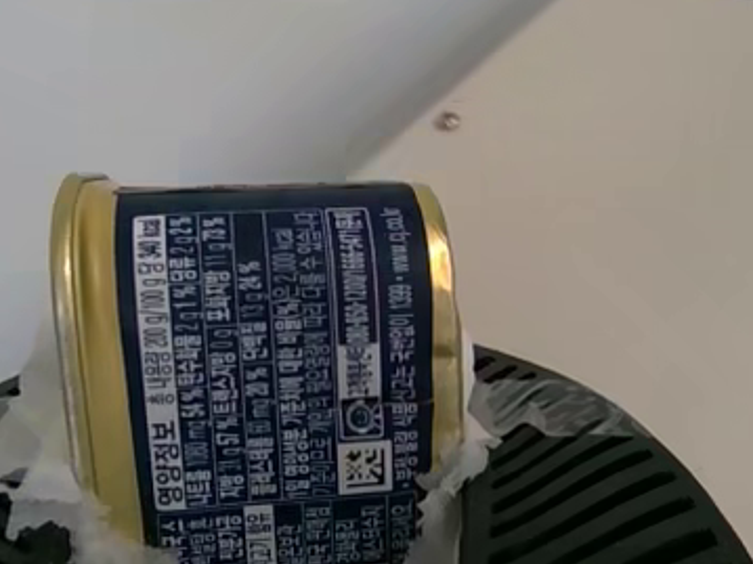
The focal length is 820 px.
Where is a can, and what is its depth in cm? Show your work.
Pixel: (259, 338)
Edges: (105, 507), (434, 467)
Apparent size = sqrt((434 - 105)^2 + (507 - 467)^2) = 331 px
Actual size ≈ 4.1 cm
Distance = focal length * actual size / apparent size = 820 * 4.1 / 331 = 10.2 cm
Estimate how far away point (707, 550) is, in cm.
8.6
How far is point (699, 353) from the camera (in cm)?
32.0
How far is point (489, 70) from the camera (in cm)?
46.7
